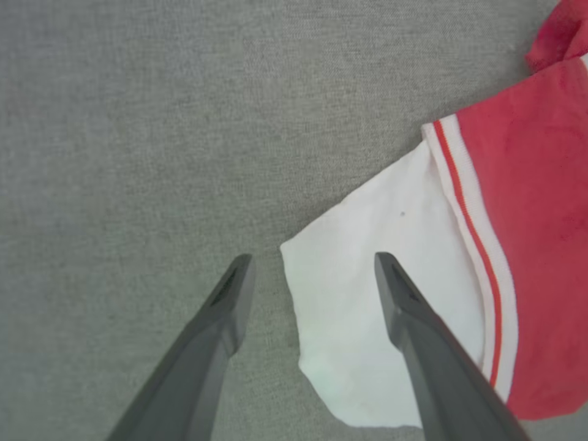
the spot at pixel [350, 166] depth (from camera): 16 centimetres
the spot at pixel [314, 41] depth (from camera): 15 centimetres
the spot at pixel [536, 230] depth (from camera): 15 centimetres
the spot at pixel [405, 418] depth (from camera): 16 centimetres
the spot at pixel [416, 206] depth (from camera): 14 centimetres
the spot at pixel [333, 338] depth (from camera): 15 centimetres
the spot at pixel [451, 269] observed depth: 15 centimetres
